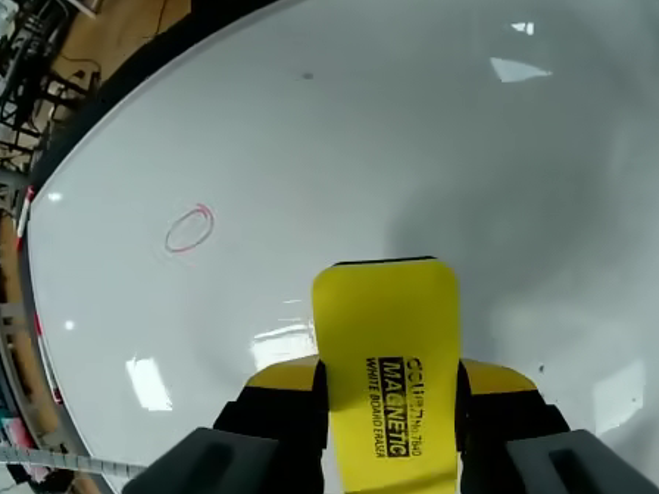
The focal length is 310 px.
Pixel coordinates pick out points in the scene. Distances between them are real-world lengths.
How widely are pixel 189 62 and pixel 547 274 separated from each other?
0.308m

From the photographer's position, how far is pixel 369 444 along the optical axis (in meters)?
0.090

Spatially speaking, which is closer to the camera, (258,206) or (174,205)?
(258,206)

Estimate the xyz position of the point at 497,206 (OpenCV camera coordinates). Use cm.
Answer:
(9.0, -2.1, 14.9)

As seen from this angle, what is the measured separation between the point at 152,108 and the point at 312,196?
18.1cm

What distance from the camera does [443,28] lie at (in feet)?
0.513

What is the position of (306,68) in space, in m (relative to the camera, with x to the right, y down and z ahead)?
(-0.020, -0.116, 0.181)

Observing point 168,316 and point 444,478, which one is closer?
point 444,478

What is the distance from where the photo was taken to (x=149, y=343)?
0.217 m

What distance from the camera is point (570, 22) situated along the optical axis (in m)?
0.129

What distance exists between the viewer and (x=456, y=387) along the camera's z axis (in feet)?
0.279

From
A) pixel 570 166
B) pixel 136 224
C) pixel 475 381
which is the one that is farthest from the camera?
pixel 136 224

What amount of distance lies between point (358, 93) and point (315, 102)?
0.027 metres

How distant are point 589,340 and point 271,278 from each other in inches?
7.76

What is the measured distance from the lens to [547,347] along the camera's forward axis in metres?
0.139

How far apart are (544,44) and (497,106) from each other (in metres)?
0.069

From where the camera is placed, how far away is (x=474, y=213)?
0.152 meters

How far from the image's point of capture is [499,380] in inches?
2.96

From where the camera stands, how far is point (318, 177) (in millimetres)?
177

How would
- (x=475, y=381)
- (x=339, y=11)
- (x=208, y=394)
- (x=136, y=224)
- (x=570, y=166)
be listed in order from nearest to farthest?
(x=475, y=381) → (x=570, y=166) → (x=339, y=11) → (x=208, y=394) → (x=136, y=224)

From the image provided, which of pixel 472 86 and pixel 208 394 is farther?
pixel 208 394

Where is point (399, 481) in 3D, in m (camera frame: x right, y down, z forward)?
(0.020, 0.085, 0.086)

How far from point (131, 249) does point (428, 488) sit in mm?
256
